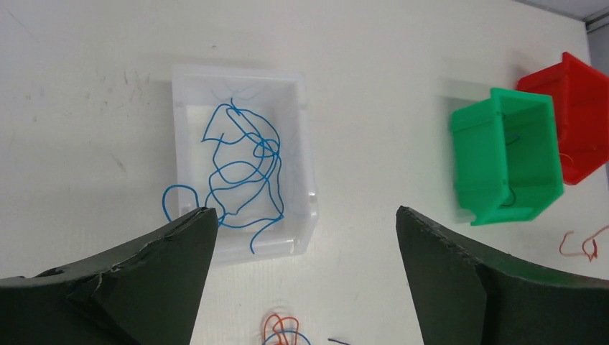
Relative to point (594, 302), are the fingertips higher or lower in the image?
higher

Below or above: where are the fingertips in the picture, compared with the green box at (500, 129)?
below

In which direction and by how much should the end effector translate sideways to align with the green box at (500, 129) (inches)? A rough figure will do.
10 right

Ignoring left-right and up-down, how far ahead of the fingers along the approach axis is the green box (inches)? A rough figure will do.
8

